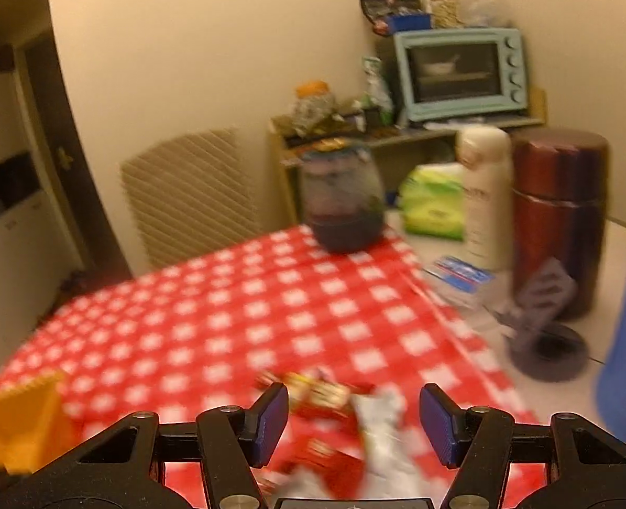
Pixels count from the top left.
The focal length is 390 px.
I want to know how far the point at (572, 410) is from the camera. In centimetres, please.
27 centimetres
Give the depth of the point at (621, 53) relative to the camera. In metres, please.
0.67 metres
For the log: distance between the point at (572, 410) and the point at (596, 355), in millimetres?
85 millimetres
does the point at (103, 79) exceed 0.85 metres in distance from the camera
yes
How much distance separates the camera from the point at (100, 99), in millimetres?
1300 millimetres
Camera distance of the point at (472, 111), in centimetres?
118 centimetres
